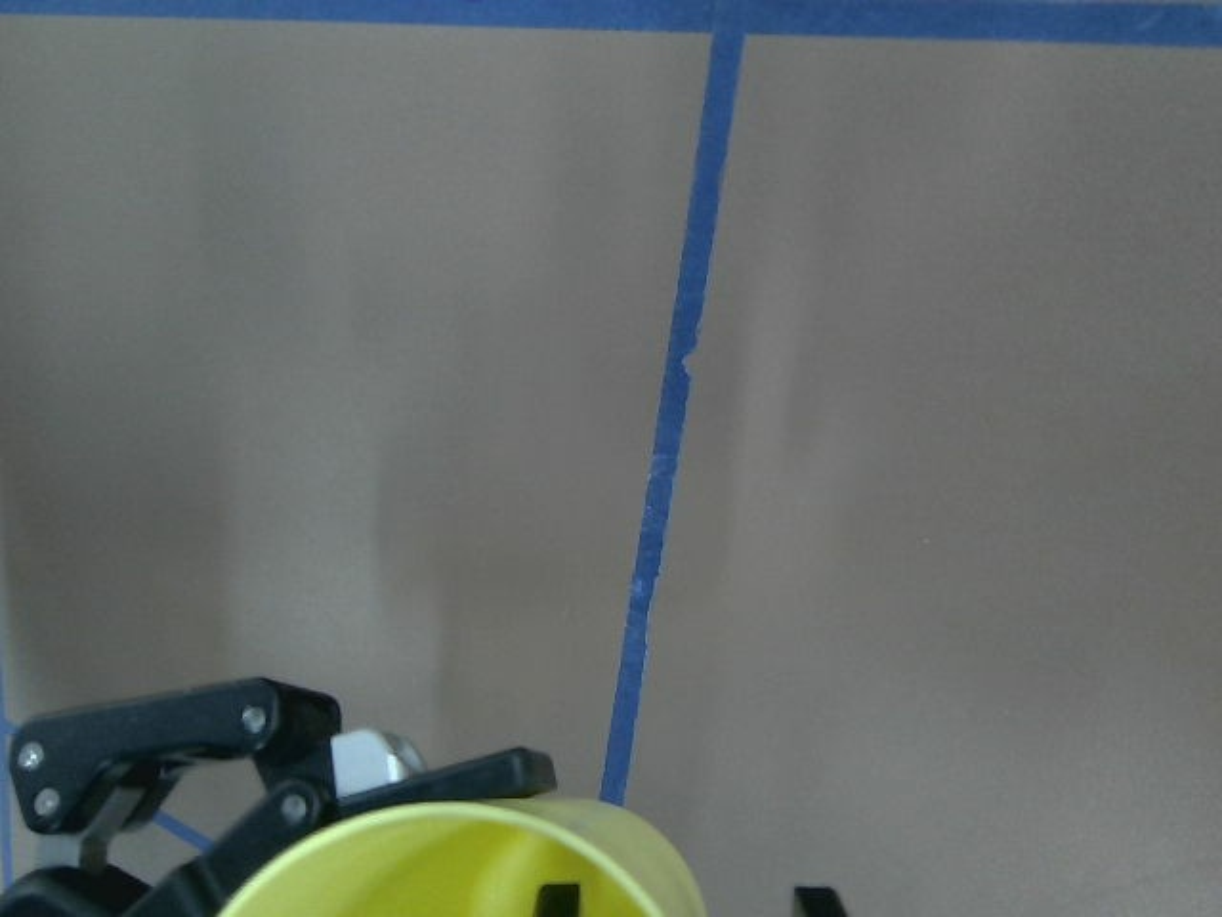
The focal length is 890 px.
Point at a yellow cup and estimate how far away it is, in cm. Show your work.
Location: (426, 858)
Edge pixels: (279, 857), (678, 857)
Apparent size = 678 - 279 = 399 px
Actual size ≈ 8.0 cm
Depth = focal length · actual size / apparent size = 890 · 8.0 / 399 = 17.8 cm
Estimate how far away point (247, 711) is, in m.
0.176
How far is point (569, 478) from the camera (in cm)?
31.4
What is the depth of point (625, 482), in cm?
30.5
